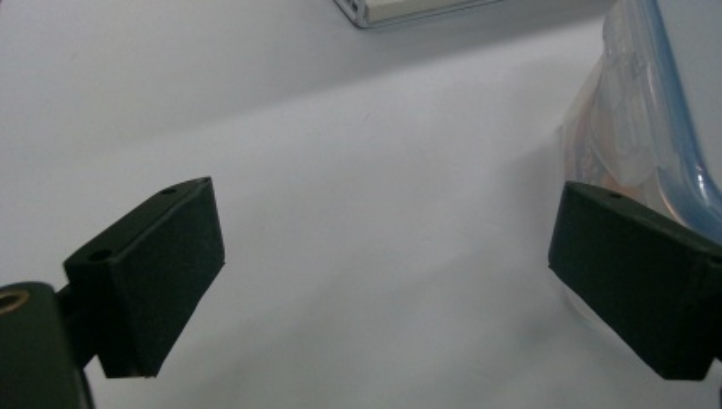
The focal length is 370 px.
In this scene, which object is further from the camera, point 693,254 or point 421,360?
point 421,360

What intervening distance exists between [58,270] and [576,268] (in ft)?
0.57

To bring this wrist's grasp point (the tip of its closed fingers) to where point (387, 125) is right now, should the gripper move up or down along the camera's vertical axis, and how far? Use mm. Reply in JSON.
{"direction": "up", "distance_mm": 42}

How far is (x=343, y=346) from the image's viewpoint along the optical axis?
126 millimetres

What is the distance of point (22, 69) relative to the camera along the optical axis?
200mm

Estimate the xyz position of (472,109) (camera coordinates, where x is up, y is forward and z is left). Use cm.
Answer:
(5.0, 19.4, -5.9)

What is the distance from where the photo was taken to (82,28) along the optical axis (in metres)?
0.22

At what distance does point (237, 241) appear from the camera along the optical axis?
147 mm

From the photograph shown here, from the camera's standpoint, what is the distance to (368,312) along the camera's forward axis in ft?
0.44

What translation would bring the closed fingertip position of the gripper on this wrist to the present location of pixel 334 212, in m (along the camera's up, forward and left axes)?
(-0.001, 0.045, 0.021)

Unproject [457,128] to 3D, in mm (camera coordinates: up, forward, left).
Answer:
(38, 186, -48)

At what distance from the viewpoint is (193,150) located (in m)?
0.17

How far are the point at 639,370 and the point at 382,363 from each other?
8.8cm

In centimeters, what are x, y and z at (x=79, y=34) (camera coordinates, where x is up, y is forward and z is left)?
(10.1, 21.7, 16.7)

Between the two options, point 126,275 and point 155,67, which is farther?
point 155,67

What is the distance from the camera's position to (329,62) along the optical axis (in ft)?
0.69

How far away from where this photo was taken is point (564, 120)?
0.19 metres

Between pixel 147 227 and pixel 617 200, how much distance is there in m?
0.10

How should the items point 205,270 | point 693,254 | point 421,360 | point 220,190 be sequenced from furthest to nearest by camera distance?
1. point 220,190
2. point 421,360
3. point 205,270
4. point 693,254

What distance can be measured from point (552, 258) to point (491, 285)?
0.156 feet

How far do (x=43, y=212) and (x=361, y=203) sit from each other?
5.20 inches

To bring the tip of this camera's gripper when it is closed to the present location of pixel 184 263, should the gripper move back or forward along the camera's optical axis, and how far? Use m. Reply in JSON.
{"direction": "back", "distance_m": 0.032}

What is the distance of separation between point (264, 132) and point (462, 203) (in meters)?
0.10

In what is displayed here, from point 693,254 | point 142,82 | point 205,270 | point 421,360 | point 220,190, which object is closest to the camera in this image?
point 693,254

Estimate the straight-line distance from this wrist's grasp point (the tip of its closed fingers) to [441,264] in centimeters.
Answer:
4.5

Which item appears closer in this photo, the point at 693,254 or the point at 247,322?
the point at 693,254

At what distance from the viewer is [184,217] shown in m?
0.08
